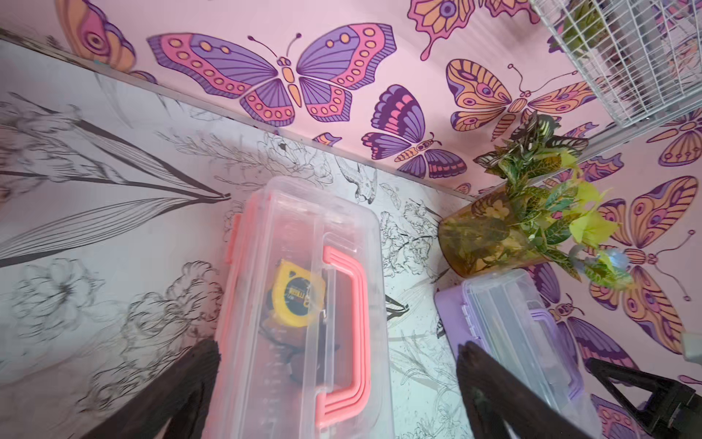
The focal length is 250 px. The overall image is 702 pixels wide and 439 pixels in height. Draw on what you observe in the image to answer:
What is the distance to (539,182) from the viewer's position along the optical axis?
1.425ft

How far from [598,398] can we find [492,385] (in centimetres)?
80.3

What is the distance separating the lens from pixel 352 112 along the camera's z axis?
0.457 metres

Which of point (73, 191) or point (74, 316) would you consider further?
point (73, 191)

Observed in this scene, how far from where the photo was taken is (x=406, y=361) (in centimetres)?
38.9

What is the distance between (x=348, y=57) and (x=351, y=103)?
0.079 m

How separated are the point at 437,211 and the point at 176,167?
1.802 ft

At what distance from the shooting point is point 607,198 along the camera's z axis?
0.597 m

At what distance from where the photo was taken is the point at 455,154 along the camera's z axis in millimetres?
604

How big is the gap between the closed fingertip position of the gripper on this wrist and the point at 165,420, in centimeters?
5.6

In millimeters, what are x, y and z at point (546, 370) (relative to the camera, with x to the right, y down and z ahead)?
(312, 220, 369)

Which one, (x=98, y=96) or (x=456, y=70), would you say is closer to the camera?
(x=98, y=96)

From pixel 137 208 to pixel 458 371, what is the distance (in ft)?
1.083

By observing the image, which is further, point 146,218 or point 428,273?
point 428,273

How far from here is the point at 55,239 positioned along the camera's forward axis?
22.9 cm

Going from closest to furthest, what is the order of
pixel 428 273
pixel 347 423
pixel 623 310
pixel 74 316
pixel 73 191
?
pixel 347 423, pixel 74 316, pixel 73 191, pixel 428 273, pixel 623 310

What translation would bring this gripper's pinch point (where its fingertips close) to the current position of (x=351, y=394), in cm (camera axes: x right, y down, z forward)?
(1.0, 8.6, 10.4)

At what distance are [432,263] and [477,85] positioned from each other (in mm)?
331

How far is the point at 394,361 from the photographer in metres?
0.377

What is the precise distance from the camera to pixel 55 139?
258mm

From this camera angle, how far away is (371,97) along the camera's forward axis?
43.7 cm

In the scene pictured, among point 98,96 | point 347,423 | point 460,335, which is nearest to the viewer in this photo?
point 347,423

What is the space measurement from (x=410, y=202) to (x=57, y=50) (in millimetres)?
603

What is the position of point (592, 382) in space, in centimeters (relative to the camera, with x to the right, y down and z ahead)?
(58.6, 36.4, 56.8)

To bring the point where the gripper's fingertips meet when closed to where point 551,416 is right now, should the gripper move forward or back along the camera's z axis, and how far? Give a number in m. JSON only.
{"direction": "back", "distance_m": 0.036}

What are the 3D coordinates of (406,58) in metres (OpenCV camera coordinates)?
(0.104, -0.229, 0.384)

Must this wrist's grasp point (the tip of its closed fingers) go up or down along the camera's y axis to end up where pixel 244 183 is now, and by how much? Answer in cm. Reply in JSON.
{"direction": "up", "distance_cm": 9.3}
